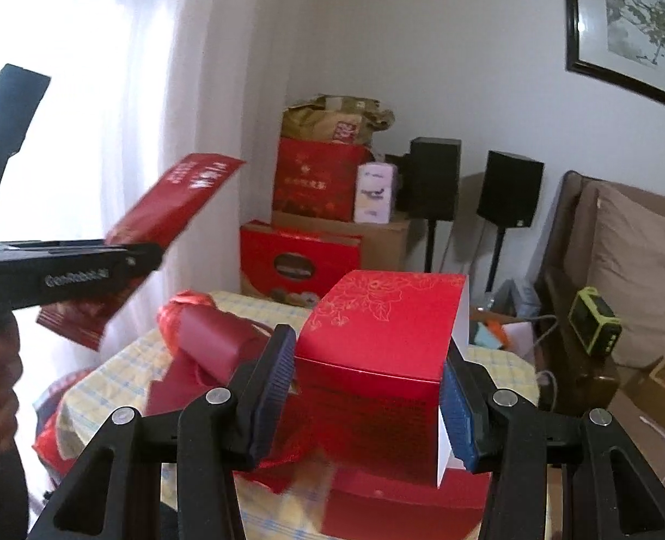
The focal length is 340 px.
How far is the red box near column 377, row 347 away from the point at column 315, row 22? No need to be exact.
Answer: ~1223 millimeters
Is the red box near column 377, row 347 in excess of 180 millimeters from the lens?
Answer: no
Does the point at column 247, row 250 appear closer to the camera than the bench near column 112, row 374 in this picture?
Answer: no
